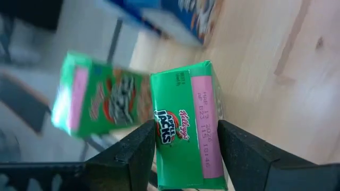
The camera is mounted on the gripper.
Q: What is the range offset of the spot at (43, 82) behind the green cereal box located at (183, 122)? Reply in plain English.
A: 2.042m behind.
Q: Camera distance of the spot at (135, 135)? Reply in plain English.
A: Its depth is about 0.082m.
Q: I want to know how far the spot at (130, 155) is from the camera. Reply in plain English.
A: Looks like 0.062m.
